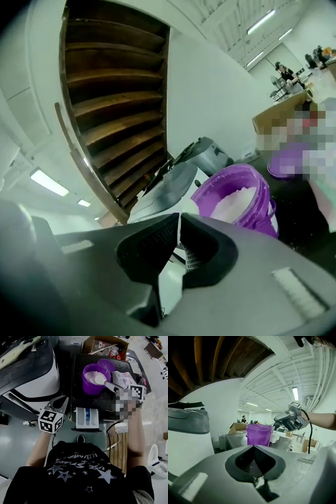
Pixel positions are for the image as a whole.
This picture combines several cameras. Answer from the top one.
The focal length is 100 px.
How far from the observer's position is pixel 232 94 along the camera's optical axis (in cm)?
83.7

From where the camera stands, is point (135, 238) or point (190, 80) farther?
point (190, 80)

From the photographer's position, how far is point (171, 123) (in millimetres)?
1586

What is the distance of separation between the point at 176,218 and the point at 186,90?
5.005ft

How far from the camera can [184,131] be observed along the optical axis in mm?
1536

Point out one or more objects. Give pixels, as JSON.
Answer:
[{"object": "bucket", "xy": [235, 193]}]

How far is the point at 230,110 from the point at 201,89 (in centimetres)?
45.8

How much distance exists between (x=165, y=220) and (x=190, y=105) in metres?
1.498

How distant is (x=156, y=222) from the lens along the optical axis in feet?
0.269

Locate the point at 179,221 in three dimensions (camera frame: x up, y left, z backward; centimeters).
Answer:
(-5.9, -1.1, -10.2)

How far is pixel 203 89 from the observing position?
99.5 centimetres

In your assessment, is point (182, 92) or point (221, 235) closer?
point (221, 235)

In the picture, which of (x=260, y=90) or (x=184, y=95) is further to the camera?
(x=184, y=95)

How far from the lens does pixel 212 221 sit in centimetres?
8.4

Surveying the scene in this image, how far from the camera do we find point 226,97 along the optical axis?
899 mm

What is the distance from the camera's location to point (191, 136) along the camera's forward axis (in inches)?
59.21

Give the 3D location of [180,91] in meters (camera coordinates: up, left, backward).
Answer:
(1.074, -0.150, -1.171)

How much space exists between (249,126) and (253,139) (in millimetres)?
185
